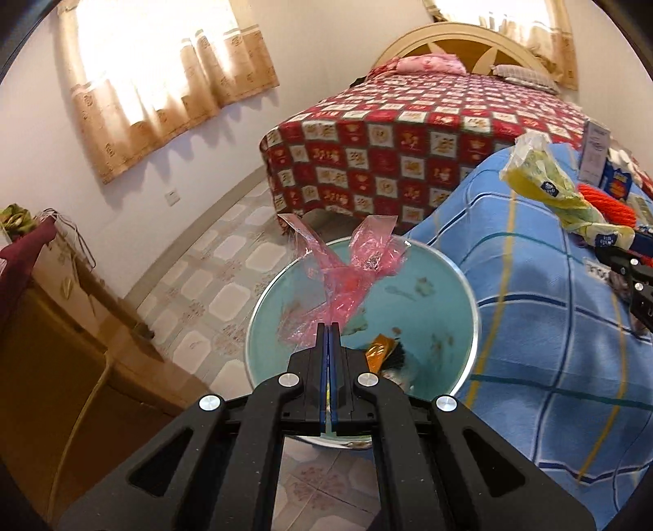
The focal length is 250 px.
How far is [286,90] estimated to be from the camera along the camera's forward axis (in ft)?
6.112

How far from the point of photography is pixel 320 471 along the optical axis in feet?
1.853

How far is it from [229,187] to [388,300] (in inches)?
68.00

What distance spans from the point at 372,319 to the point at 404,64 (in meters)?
2.167

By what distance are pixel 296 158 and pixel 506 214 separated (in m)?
0.869

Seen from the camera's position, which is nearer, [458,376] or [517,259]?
[458,376]

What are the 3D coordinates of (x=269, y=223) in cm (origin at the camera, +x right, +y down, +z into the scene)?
(-33.9, -26.9, 146.6)

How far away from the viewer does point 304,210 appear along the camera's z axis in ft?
3.712

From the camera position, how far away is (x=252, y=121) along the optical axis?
169.5 cm

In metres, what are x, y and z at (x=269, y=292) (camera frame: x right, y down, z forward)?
(-0.063, 0.026, 0.272)

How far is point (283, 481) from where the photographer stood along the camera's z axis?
0.550m

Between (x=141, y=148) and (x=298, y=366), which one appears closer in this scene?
(x=298, y=366)

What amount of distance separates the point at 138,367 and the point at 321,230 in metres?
1.047

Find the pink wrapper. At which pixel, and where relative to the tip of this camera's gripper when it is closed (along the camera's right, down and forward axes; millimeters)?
(347, 274), offset (13, -31, 23)

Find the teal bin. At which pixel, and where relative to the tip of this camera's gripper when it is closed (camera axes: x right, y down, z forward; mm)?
[469, 294], offset (129, -11, 71)

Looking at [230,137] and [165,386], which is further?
[230,137]

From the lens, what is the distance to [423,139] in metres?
0.638

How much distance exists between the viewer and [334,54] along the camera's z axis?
6.649 feet

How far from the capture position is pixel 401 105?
0.718 m
